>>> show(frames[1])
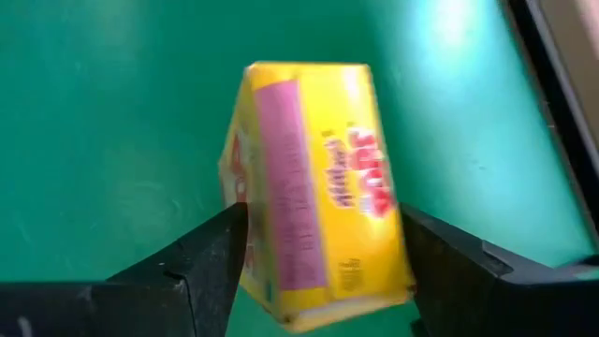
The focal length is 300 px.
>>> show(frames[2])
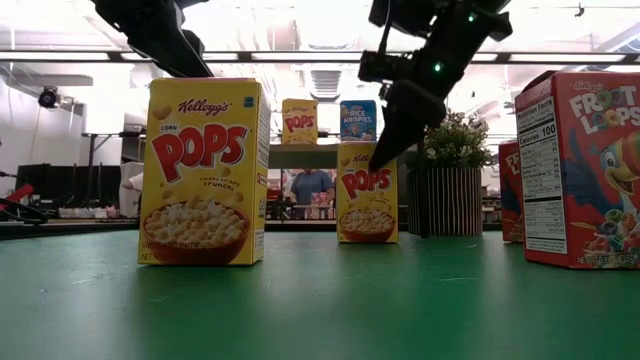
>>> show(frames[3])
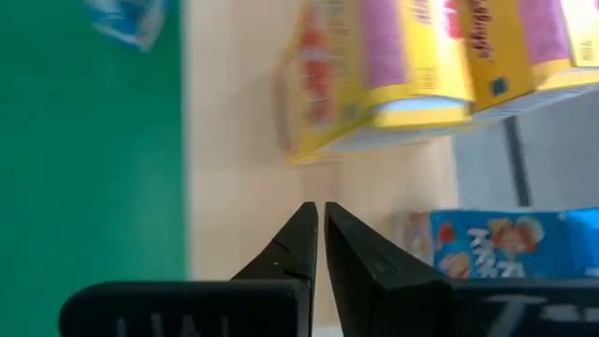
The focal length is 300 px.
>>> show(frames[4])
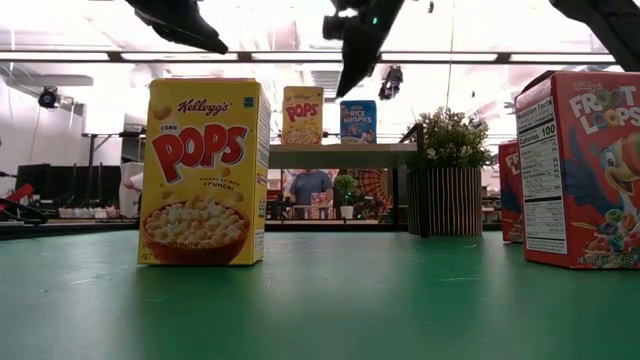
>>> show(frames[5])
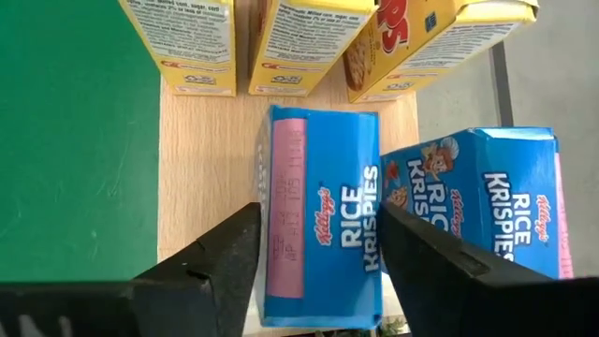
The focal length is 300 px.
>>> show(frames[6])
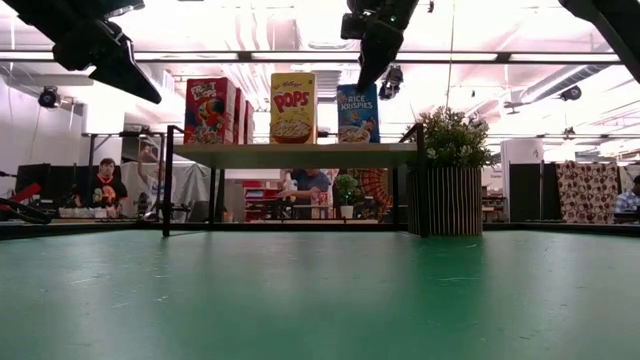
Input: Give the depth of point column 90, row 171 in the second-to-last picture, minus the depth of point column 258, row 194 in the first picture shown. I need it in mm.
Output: 236
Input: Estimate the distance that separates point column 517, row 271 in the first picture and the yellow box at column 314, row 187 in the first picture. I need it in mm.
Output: 48
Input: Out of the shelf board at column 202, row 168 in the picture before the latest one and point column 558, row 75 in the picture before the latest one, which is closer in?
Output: shelf board at column 202, row 168 in the picture before the latest one
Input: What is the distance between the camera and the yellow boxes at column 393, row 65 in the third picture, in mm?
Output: 95
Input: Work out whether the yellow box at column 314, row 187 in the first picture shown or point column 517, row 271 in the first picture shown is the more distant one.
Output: yellow box at column 314, row 187 in the first picture shown
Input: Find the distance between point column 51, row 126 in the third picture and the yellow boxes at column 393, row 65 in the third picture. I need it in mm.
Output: 365
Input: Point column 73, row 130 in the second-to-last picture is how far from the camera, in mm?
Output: 327
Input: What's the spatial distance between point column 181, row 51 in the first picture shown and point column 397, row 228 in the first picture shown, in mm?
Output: 196
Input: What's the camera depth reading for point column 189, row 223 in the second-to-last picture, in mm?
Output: 207
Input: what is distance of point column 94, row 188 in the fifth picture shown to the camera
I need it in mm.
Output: 327
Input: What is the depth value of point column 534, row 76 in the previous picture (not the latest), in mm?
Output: 1549
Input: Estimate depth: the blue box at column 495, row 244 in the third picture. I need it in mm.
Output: 129
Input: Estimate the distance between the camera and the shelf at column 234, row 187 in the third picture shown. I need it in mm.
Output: 204
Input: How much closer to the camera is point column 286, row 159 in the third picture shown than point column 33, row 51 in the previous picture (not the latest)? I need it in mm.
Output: 113
